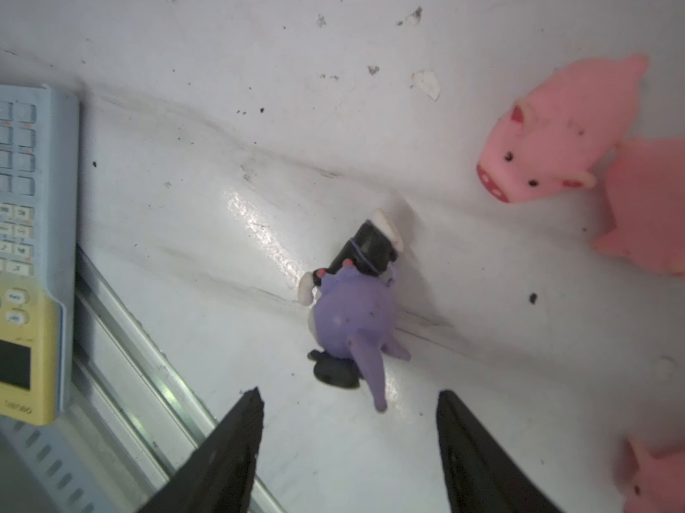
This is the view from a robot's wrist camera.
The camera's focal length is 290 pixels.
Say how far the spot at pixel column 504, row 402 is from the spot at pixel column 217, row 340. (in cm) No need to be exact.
14cm
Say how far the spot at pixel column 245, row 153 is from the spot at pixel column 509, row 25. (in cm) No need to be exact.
12cm
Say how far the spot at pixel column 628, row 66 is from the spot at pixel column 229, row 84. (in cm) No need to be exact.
15cm
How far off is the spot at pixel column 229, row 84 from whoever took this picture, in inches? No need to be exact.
5in
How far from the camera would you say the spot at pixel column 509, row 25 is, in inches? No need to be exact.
4in
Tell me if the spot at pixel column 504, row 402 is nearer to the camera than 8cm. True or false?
false
